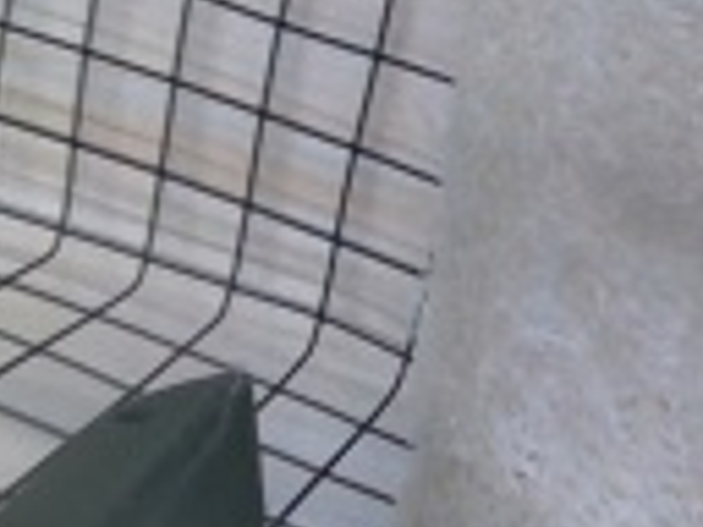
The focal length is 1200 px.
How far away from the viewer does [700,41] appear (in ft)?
0.276

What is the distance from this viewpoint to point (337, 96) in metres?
0.163

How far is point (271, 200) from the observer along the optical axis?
0.559 ft

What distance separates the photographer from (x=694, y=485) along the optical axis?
0.088m

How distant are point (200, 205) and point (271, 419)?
0.105 feet

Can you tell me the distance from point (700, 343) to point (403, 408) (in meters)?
0.086

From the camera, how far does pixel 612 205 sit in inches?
3.58

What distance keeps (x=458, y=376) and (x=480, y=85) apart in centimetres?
2.5

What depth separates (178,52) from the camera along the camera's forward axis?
170 mm

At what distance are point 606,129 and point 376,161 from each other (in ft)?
0.245

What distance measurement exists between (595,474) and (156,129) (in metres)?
0.100

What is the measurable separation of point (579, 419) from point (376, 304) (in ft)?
0.246

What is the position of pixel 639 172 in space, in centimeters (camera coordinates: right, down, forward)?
(2.2, -0.7, 8.9)

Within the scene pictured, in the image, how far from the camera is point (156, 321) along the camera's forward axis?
0.182 meters

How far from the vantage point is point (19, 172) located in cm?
18.5

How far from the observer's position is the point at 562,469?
95 mm

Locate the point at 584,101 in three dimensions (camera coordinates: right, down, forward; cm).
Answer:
(1.8, -1.2, 9.1)

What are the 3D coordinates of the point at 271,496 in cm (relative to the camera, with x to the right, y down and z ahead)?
(-1.1, 3.5, 18.4)
